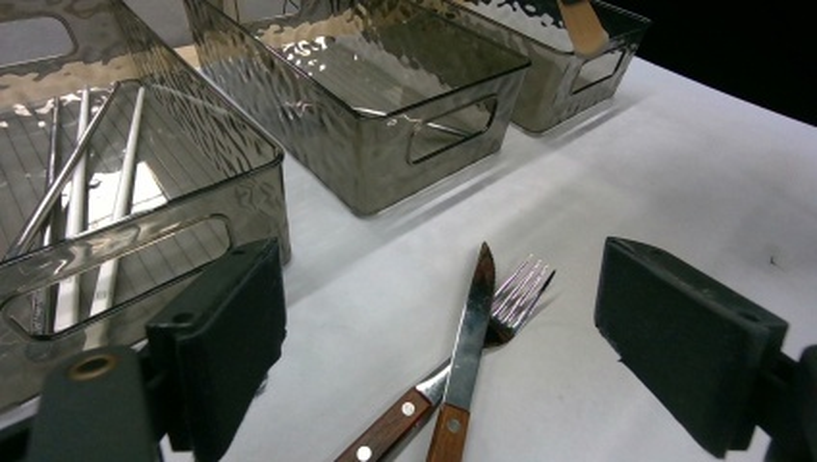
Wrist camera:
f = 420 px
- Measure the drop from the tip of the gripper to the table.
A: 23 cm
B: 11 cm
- B
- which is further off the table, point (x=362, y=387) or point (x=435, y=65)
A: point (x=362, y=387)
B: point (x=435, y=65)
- B
